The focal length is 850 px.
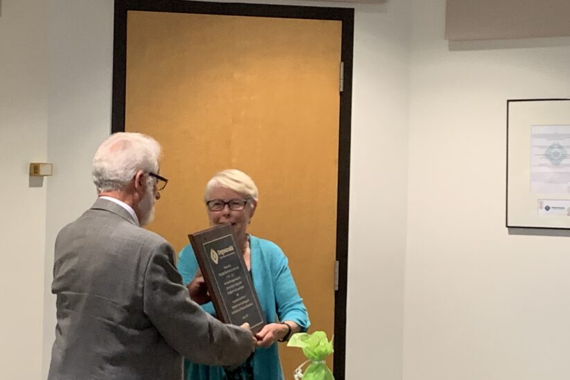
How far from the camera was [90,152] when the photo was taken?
3822mm

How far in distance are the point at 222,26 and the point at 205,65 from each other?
0.19 meters

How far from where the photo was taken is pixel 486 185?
391cm

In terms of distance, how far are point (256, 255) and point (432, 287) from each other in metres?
1.33

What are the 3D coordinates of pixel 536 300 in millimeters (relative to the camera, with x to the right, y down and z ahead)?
(1120, 492, 3798)

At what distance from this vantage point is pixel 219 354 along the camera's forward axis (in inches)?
91.3

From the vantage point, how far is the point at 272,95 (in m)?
3.93

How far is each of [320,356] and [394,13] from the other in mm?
2315

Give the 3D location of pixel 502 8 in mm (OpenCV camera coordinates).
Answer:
(978, -817, 3856)

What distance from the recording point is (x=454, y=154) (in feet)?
13.0

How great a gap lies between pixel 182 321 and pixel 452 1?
237 cm

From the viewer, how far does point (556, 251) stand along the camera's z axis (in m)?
3.77

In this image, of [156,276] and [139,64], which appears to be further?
[139,64]

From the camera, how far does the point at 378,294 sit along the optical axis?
13.1 ft

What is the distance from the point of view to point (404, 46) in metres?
4.06

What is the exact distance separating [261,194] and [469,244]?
99 centimetres

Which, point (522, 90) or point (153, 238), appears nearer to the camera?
point (153, 238)

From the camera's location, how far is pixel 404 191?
159 inches

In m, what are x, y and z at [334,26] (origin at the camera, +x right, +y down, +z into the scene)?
(0.23, -0.77, 3.97)

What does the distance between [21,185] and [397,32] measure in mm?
1880

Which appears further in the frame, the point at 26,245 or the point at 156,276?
the point at 26,245
